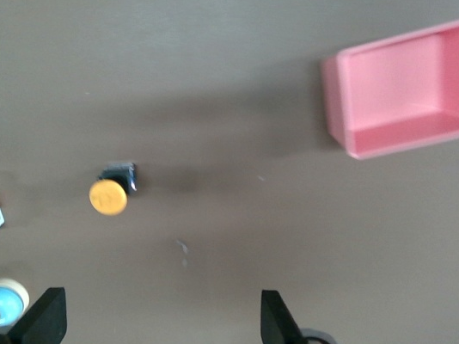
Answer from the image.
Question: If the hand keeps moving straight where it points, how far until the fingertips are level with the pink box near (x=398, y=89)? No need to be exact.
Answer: 24 centimeters

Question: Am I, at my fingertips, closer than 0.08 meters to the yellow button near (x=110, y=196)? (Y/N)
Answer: N

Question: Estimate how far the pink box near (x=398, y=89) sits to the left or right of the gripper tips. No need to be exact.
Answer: 26 centimeters right

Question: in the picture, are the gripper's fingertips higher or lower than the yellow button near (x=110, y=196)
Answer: lower

